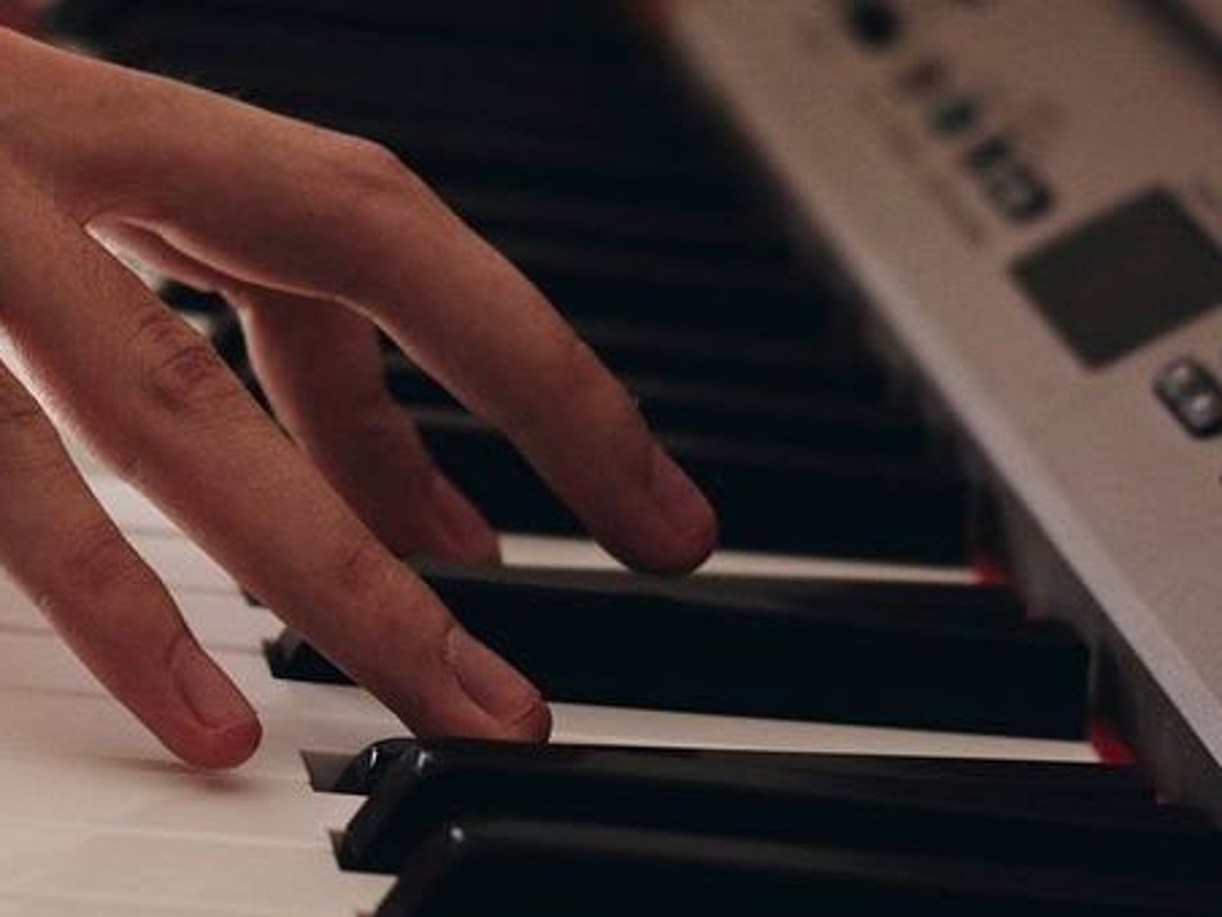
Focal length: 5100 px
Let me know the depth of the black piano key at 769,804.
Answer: 49.9 cm
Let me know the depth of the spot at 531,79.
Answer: 71.1 cm
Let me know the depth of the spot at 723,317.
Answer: 63.6 cm
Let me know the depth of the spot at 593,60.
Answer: 72.4 cm
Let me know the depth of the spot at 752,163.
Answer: 68.8 cm
